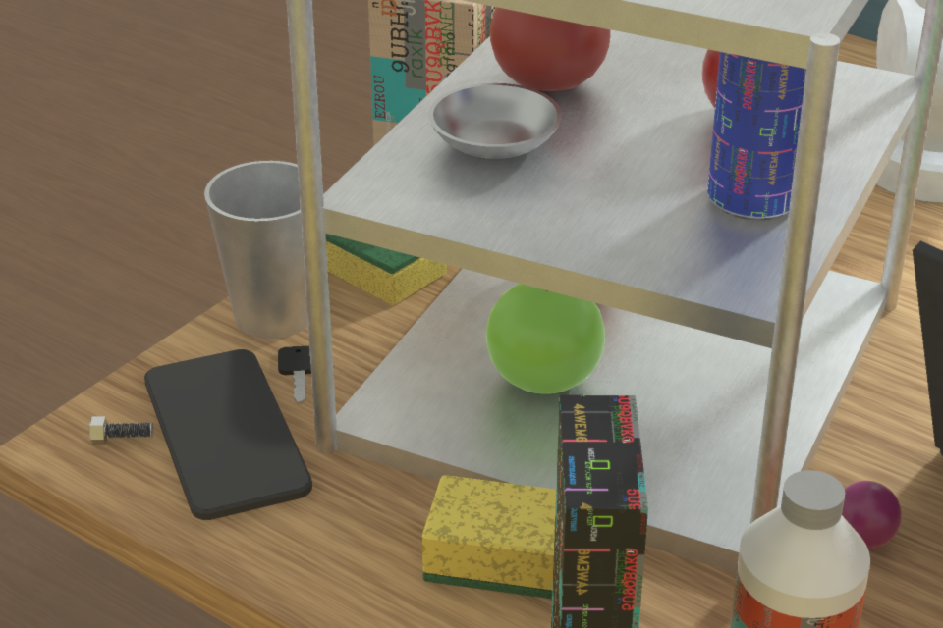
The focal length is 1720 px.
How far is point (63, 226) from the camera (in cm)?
245.9
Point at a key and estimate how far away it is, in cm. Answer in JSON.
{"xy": [296, 367], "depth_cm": 115.4}
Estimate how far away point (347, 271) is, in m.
1.24
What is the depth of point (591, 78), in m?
1.12
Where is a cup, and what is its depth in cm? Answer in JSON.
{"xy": [260, 245], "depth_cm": 113.2}
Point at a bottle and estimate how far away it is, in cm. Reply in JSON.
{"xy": [802, 561], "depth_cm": 84.6}
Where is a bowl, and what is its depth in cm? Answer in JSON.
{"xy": [495, 119], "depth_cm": 106.3}
